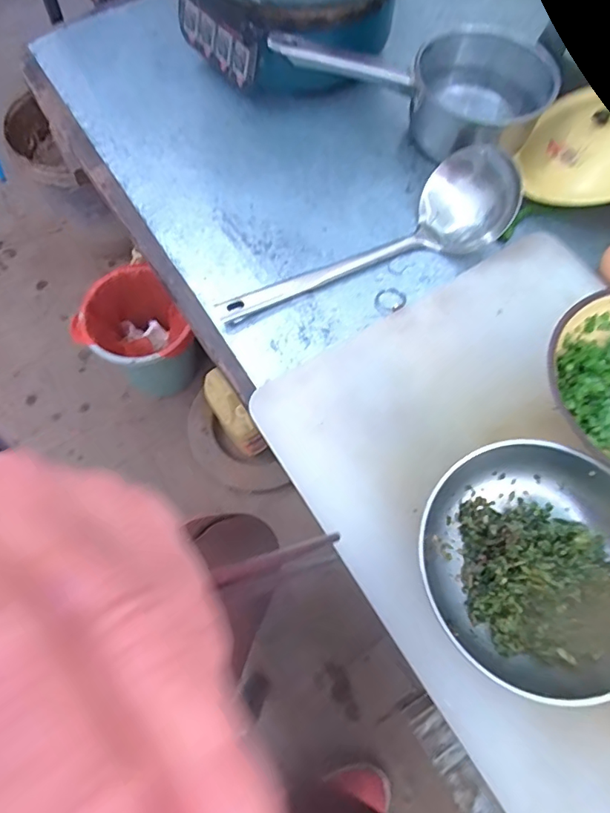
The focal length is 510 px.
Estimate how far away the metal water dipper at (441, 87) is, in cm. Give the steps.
Opposite edges: (275, 53), (540, 44)
Actual size ≈ 31.6 cm
Size in pixels = √((540 - 275)² + (53 - 44)²) = 265 px
Distance = focal length × actual size / size in pixels = 510 × 31.6 / 265 = 60.8 cm
